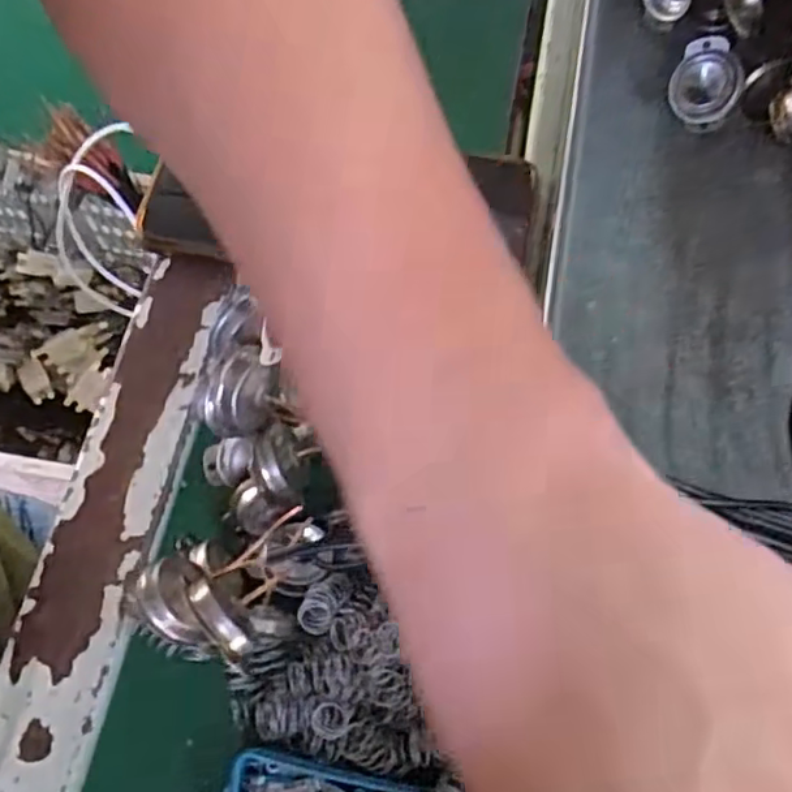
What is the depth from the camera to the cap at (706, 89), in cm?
31.7
